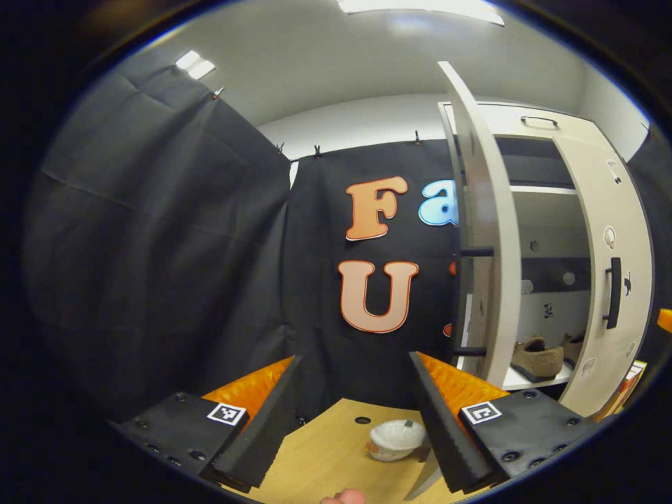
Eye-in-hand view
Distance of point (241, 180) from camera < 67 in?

yes

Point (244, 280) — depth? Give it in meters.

0.767 m

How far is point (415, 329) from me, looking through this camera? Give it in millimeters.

787 mm

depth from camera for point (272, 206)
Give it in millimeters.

963 mm

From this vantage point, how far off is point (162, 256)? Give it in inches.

19.0 in

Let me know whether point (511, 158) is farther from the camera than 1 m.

no

